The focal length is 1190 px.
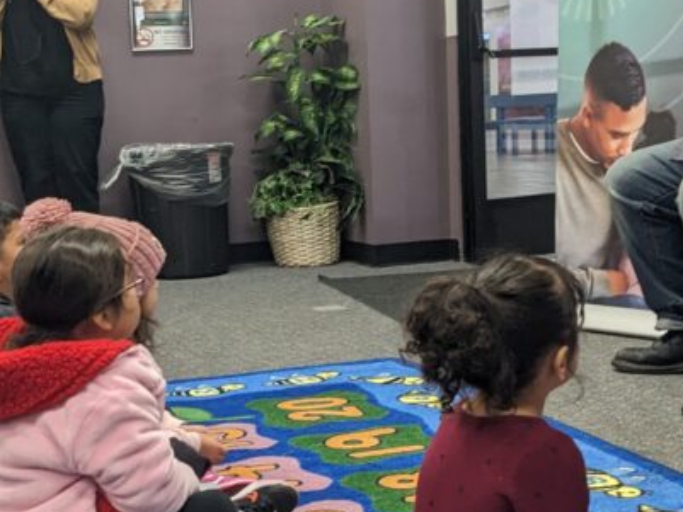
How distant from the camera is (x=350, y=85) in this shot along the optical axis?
210 inches

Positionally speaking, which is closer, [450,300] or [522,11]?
[450,300]

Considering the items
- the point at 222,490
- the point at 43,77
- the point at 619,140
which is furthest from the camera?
the point at 43,77

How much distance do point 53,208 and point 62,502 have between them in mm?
1089

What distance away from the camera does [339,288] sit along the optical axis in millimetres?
4807

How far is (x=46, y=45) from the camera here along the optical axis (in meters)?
4.93

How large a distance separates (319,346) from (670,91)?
4.13 feet

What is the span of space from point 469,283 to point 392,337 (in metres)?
2.28

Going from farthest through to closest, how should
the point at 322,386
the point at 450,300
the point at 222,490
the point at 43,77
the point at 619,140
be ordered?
the point at 43,77 > the point at 619,140 > the point at 322,386 > the point at 222,490 > the point at 450,300

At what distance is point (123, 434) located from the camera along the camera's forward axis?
1.60 metres

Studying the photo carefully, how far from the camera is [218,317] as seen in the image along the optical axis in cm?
424

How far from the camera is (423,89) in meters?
5.35

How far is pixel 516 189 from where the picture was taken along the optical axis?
5346 mm

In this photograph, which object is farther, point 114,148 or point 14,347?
point 114,148

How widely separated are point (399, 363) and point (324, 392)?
0.36 metres

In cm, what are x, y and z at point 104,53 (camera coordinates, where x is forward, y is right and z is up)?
(534, -108, 93)

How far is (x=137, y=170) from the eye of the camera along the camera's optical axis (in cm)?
524

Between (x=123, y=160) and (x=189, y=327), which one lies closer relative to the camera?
(x=189, y=327)

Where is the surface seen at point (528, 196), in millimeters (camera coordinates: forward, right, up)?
(5364, 820, 264)

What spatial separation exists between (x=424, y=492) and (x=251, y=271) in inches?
154

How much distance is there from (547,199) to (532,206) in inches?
2.9

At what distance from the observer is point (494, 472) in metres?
1.45

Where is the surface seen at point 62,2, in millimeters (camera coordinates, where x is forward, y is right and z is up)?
(4853, -1165, 1060)
